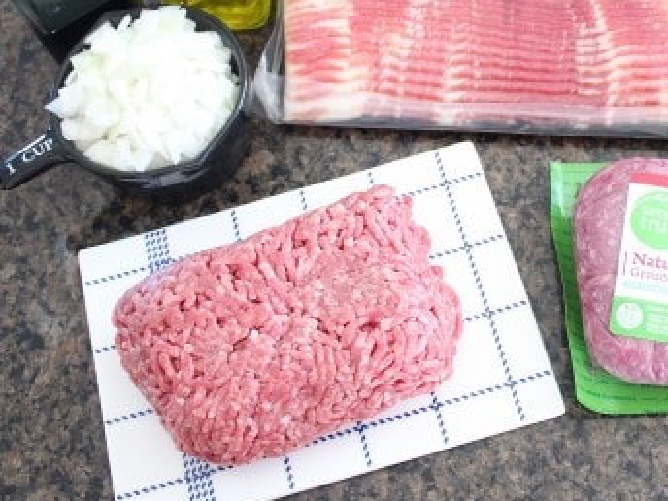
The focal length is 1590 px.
<question>The ground beef @ (292, 331) width? Give it in centimetres.</question>
<answer>Around 10.4cm.</answer>
<question>Find the distance between the ground beef @ (292, 331) and the clear plastic bacon packaging @ (515, 24). Give it in centimetres.</question>
<answer>Around 23.6cm.</answer>
<question>The ground beef @ (292, 331), length end to end? Give it in centimetres.</question>
<answer>Around 16.1cm.</answer>
<question>Please tell me the depth of the clear plastic bacon packaging as seen from the camera. Give it in centimetres.</question>
<answer>Around 91.5cm.</answer>
